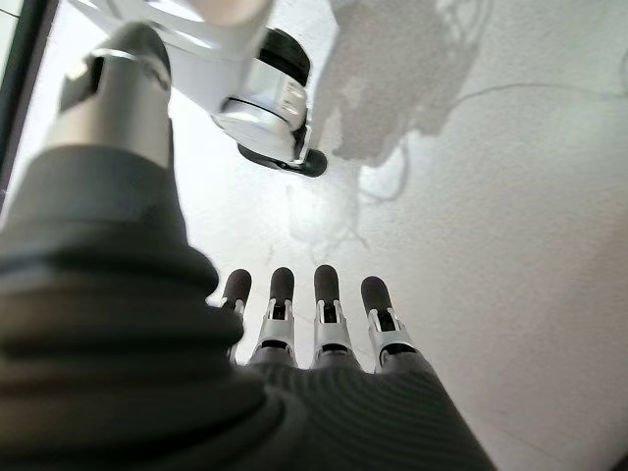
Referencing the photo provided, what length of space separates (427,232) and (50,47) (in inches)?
33.65

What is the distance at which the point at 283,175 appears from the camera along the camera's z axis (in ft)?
2.09

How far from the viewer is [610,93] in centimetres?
55.1

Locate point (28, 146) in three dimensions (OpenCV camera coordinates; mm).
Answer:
(-577, -155, 691)

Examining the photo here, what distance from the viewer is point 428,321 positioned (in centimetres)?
66.9

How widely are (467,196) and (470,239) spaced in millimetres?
88

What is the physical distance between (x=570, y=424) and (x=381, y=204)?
64.9 cm

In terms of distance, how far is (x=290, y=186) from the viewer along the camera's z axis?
64.2 cm

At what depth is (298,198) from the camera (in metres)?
0.65

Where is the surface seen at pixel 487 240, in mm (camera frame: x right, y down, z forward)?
(384, 46, 627)

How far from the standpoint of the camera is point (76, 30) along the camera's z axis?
63.8cm

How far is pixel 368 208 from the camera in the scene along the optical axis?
635 millimetres

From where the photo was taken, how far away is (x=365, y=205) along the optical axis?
24.94 inches

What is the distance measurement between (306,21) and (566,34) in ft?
1.45

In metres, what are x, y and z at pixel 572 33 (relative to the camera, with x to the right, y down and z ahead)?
(0.471, -0.311, 0.538)

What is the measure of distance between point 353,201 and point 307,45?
30.4 centimetres

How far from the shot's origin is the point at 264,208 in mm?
659

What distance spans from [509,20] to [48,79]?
889 millimetres
